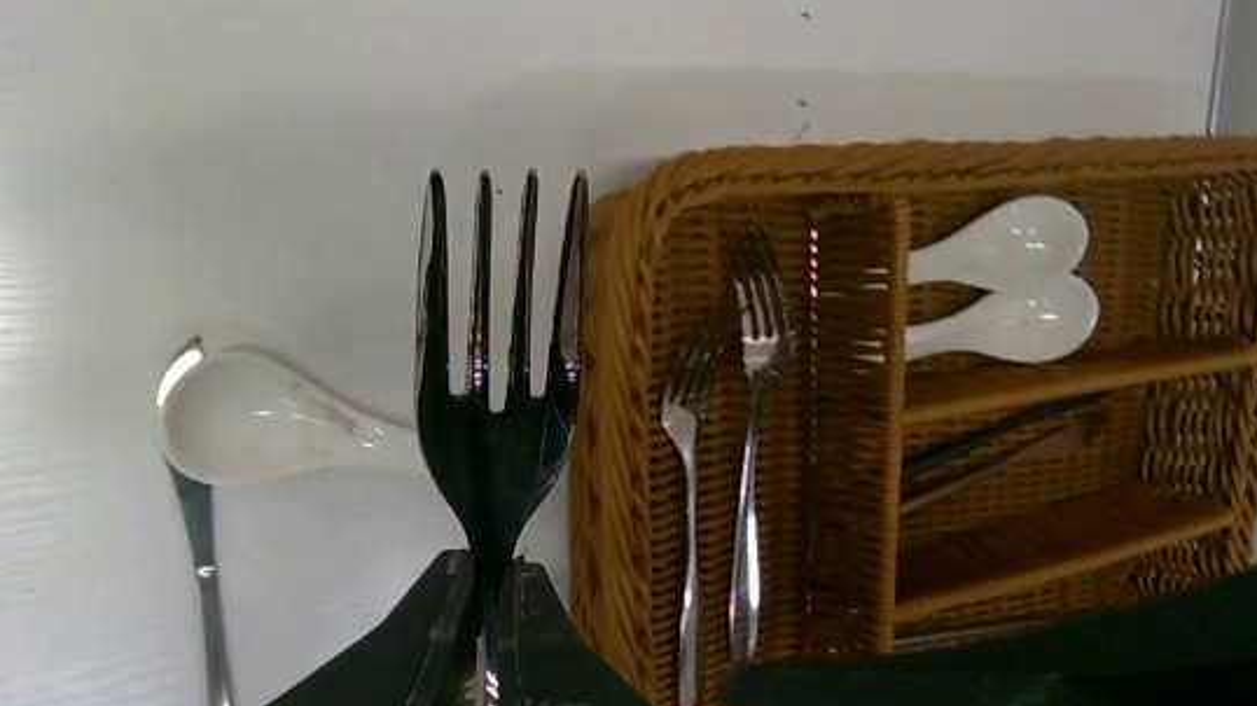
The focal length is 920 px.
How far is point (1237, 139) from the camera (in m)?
0.416
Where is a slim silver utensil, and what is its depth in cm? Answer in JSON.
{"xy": [197, 499], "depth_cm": 30.6}
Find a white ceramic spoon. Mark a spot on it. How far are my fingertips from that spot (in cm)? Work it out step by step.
Where the fingertips would meet: pixel (483, 576), depth ≈ 14.9 cm
White ceramic spoon: pixel (1043, 323), depth ≈ 43.1 cm
Ahead = object depth - fingertip depth = 43.1 - 14.9 = 28.2 cm
Right of the fingertips ≈ 25.3 cm
Down from the fingertips ≈ -8.8 cm
Total distance = √(ahead² + right² + down²) = √(28.2² + 25.3² + (-8.8)²) = 38.9 cm
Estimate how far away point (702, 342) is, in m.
0.365
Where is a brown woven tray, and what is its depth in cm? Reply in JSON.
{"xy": [1141, 513], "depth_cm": 48.1}
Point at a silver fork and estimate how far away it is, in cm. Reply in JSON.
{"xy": [758, 284], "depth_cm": 36.8}
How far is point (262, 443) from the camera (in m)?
0.301
